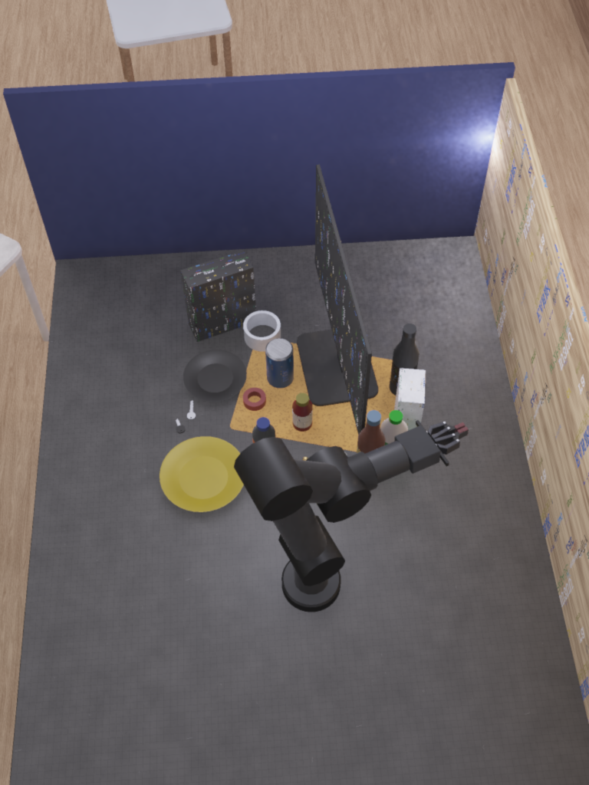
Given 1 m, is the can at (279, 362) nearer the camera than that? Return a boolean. false
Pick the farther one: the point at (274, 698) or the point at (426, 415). The point at (426, 415), it's more distant.
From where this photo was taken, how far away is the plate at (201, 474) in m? It's roughly 2.26 m from the lens.
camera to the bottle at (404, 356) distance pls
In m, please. Close to 2.25 m.
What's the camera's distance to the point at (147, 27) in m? I'd estimate 3.67 m.
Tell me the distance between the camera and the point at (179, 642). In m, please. 2.04 m from the camera.
